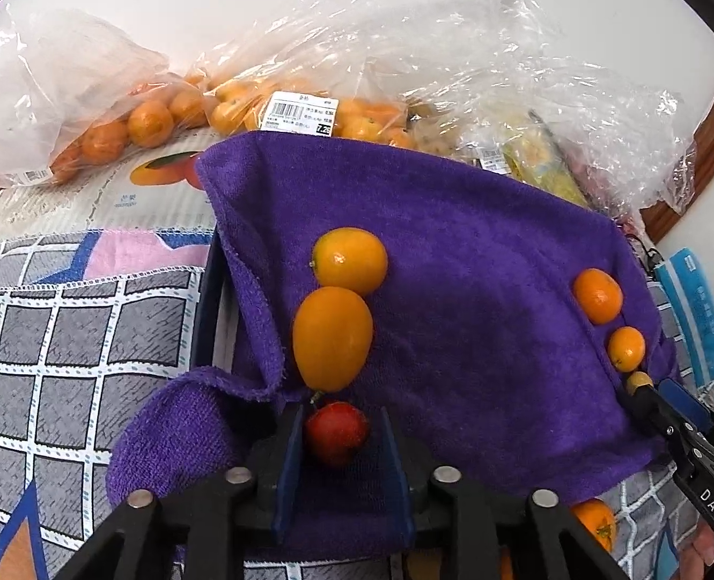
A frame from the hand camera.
excess range of the point at (x=523, y=194) relative to the point at (x=273, y=358) ... 4.1 inches
viewer distance to the point at (x=85, y=277) ... 5.3 inches
the point at (x=488, y=95) to the point at (x=484, y=195) straight line ... 4.3 inches
the point at (x=210, y=184) or the point at (x=484, y=195) in front ... The point at (x=210, y=184)
the point at (x=85, y=277) → the point at (x=273, y=358) length ... 4.8 inches
viewer distance to the point at (x=522, y=181) ... 8.8 inches
the point at (x=488, y=95) depth from viewpoint ... 9.3 inches
